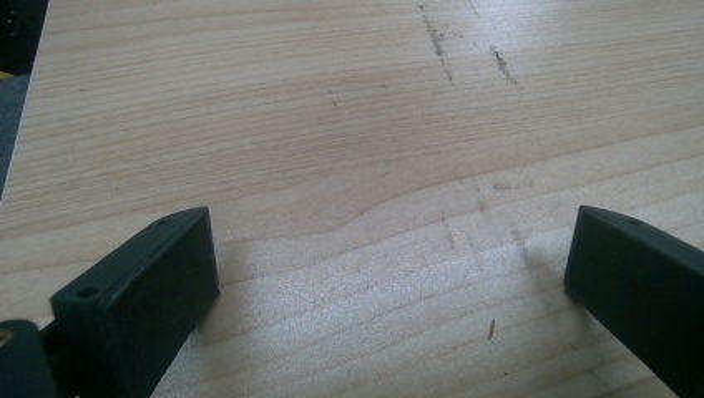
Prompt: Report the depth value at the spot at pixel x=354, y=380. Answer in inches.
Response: 3.5 in

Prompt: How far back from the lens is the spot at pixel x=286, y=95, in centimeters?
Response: 12.8 cm

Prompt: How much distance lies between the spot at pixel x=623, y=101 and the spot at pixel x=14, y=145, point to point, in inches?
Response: 8.2 in

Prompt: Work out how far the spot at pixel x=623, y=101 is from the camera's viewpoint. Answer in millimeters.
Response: 125 mm

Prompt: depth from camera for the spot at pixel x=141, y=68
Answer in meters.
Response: 0.134 m

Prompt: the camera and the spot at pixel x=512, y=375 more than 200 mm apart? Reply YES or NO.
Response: NO

